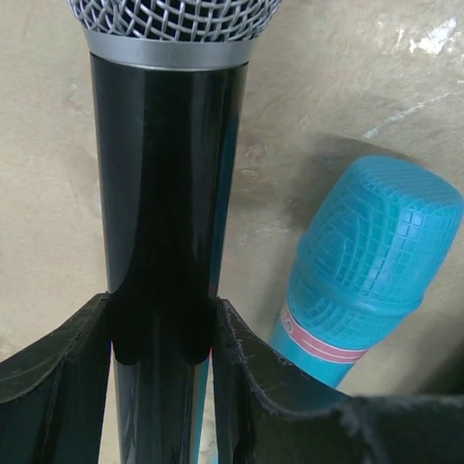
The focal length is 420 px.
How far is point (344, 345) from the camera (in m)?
0.15
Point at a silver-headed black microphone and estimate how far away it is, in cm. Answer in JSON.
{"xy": [169, 45], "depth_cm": 7.9}
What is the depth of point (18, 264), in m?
0.23
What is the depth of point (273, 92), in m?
0.15
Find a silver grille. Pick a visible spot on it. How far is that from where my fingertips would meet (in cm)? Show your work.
Where the fingertips would meet: at (163, 304), depth ≈ 14.8 cm
Silver grille: at (158, 19), depth ≈ 7.6 cm
Forward = object depth - fingertip depth = 7.6 - 14.8 = -7.2 cm
Right of the fingertips ≈ 0.3 cm
Down from the fingertips ≈ -6.4 cm
Total distance = √(forward² + right² + down²) = √((-7.2)² + 0.3² + (-6.4)²) = 9.6 cm
